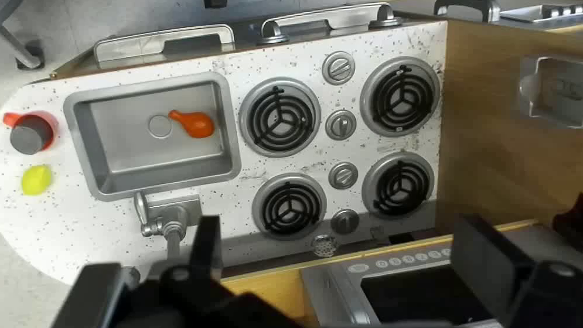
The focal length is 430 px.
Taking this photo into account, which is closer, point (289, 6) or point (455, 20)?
point (455, 20)

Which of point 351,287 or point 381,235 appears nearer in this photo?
point 351,287

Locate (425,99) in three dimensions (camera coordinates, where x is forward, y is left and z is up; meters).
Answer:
(0.704, -0.213, 0.102)

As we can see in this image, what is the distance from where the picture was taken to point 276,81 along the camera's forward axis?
650 millimetres

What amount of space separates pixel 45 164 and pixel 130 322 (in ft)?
2.228

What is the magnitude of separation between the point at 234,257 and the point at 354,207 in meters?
0.230

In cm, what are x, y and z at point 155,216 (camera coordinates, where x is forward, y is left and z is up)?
(69.3, 22.4, -8.6)

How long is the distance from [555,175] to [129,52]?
2.158 ft

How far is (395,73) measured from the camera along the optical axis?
2.228ft

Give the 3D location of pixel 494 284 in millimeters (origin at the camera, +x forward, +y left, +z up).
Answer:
(139, -64, -39)

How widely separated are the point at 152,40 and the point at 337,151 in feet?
1.214

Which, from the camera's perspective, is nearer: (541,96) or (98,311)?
(98,311)

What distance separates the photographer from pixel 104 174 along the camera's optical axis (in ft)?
2.334

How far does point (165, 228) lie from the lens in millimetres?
657

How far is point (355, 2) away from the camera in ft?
3.865

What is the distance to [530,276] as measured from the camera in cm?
12.5

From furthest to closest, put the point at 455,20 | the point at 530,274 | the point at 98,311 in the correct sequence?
the point at 455,20 → the point at 530,274 → the point at 98,311

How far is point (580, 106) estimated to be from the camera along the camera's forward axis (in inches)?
17.97

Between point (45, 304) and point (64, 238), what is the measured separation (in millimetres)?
838

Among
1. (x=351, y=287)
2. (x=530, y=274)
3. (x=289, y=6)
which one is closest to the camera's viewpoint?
(x=530, y=274)

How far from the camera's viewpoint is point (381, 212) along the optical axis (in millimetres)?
773

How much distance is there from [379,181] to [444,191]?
116 mm

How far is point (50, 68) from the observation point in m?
1.099
